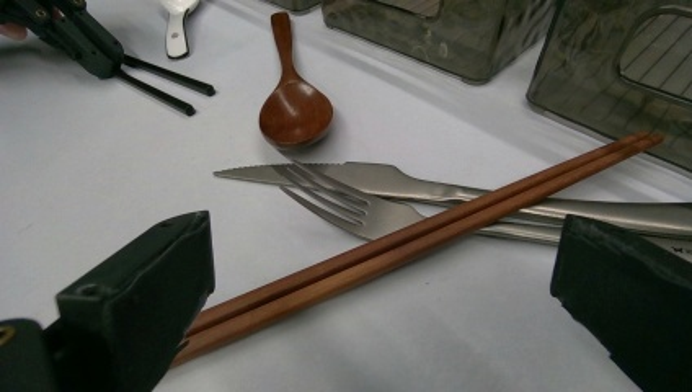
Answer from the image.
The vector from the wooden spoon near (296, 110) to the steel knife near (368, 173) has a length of 6 centimeters.
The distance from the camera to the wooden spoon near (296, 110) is 20 centimeters.
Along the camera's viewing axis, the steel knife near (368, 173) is 18 centimeters out.
